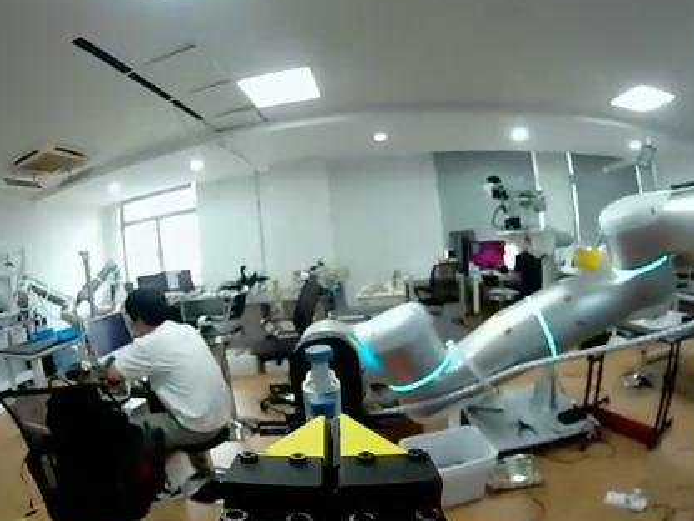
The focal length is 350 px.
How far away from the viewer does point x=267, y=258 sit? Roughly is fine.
about 17 ft
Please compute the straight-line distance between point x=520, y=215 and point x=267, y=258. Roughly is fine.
about 13 ft
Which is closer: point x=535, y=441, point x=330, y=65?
point x=535, y=441
